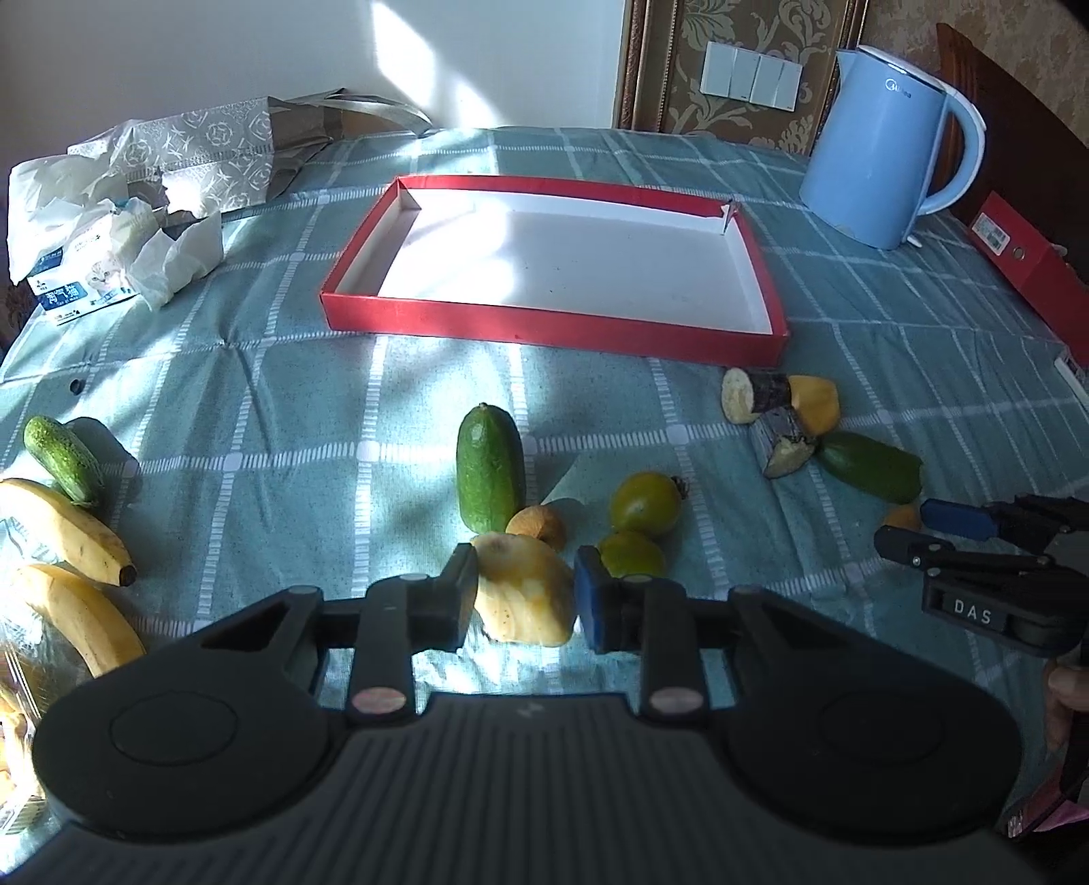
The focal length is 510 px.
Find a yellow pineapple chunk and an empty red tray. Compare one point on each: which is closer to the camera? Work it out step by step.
Yellow pineapple chunk: pixel (525, 600), depth ≈ 13.2 cm
Empty red tray: pixel (545, 320), depth ≈ 30.4 cm
Compare the depths: 13.2 < 30.4
Answer: yellow pineapple chunk
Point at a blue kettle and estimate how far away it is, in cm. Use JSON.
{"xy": [885, 137], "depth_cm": 37.9}
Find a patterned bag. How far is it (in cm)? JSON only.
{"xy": [216, 153], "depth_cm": 40.2}
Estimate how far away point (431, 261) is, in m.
0.381
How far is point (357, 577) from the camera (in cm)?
23.3
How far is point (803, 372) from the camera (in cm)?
33.3
